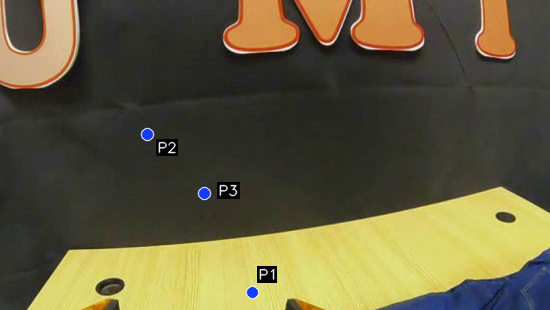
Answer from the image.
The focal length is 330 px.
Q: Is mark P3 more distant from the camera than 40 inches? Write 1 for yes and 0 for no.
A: 0
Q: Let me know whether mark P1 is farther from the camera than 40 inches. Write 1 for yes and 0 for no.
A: 0
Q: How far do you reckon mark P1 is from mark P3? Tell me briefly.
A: Just about 9.1 inches.
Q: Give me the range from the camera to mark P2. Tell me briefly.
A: Looks like 21.0 inches.
